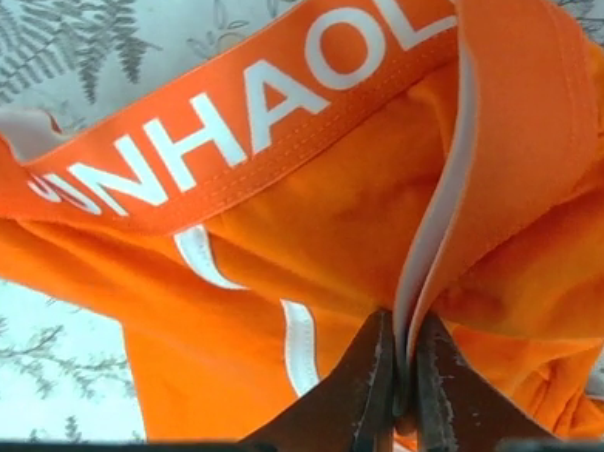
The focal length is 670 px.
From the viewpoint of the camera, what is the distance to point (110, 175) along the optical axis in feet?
0.518

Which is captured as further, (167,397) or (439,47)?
(167,397)

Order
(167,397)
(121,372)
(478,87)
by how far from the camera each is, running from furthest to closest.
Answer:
1. (121,372)
2. (167,397)
3. (478,87)

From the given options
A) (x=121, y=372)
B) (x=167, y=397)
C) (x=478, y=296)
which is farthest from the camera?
(x=121, y=372)

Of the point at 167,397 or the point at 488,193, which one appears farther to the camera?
the point at 167,397

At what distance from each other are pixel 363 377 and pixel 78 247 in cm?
11.4

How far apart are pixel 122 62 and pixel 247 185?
13.4 cm

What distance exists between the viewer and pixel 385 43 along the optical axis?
14.4 centimetres

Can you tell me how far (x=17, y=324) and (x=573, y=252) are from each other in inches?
9.43

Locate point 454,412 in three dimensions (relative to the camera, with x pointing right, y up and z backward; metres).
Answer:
(0.021, -0.025, -0.087)

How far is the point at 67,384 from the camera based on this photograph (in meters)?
0.296

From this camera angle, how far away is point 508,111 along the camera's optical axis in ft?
0.403

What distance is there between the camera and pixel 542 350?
0.502ft

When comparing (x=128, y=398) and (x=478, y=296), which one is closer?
(x=478, y=296)

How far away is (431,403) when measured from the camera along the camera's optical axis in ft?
0.317

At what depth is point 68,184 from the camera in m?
0.166

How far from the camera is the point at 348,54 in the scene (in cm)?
14.6

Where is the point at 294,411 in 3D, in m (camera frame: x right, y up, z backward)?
(-0.001, -0.025, -0.092)

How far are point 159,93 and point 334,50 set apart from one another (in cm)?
3.8

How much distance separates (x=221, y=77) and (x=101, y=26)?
13.8 centimetres

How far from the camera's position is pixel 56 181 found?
0.169 m

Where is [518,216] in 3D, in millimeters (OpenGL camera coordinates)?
(44, 2, -132)
